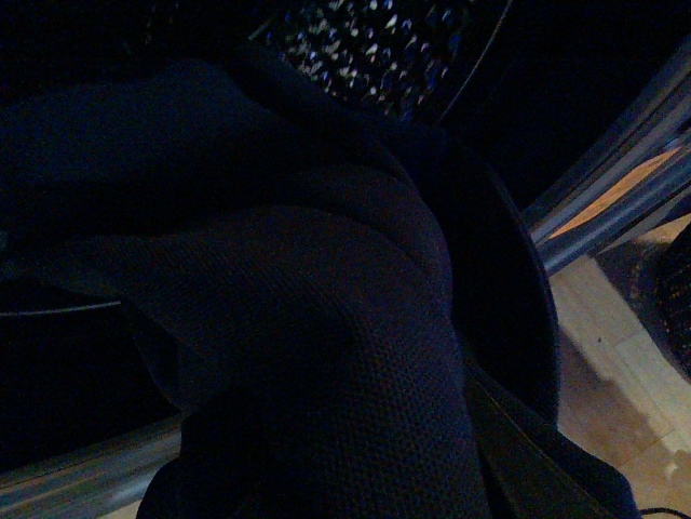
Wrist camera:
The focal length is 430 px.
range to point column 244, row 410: 6.6 cm.
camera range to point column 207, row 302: 6.7 cm.
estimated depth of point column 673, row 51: 15.7 cm.
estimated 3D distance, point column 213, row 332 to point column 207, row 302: 0.5 cm.
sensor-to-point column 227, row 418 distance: 6.7 cm.
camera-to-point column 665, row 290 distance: 70.6 cm.
